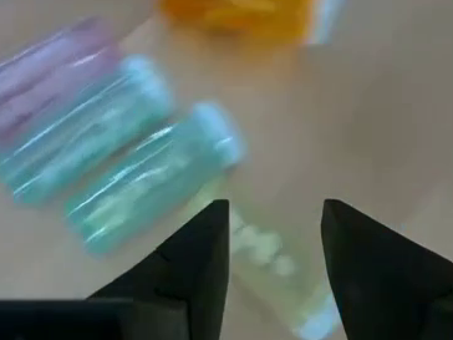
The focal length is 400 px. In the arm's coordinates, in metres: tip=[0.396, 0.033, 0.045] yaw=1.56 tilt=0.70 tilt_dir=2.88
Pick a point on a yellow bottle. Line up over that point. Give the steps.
Yellow bottle: pixel (270, 274)
Spot straight below the gripper: (235, 244)
Error right in the image ~ 0.014 m
Error up in the image ~ -0.012 m
Image right, in the arm's axes = (cos(yaw), sin(yaw)) = (cos(1.56), sin(1.56)) = (0.011, 1.000)
Image up, in the arm's axes = (-sin(yaw), cos(yaw)) = (-1.000, 0.011)
Move = error right * image right + error up * image up = 0.014 * (0.011, 1.000) + (-0.012) * (-1.000, 0.011) = (0.012, 0.014) m
Target = tip + move = (0.396, 0.033) + (0.012, 0.014) = (0.408, 0.047) m
Length of the move = sqrt(0.012**2 + 0.014**2) = 0.018 m
Lined up before the move (within 0.02 m)? 0.018 < 0.02, so yes
